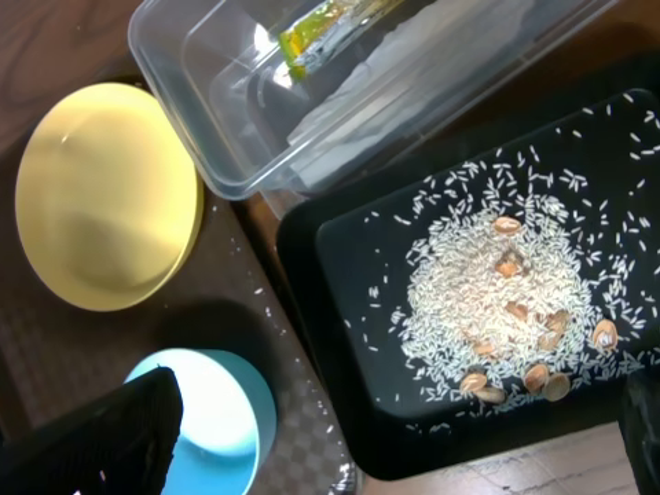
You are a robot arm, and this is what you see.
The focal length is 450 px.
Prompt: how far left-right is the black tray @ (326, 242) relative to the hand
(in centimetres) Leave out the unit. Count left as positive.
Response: +5.2

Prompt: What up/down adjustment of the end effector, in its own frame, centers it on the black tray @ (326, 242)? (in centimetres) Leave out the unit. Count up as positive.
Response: -6.3

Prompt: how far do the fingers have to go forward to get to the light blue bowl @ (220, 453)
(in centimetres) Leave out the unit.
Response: 17.9

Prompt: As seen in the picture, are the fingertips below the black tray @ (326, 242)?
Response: yes

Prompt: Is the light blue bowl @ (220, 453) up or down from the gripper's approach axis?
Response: down

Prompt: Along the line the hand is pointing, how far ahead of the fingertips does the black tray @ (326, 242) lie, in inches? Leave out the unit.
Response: 9.0

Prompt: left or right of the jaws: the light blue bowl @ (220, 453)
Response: left

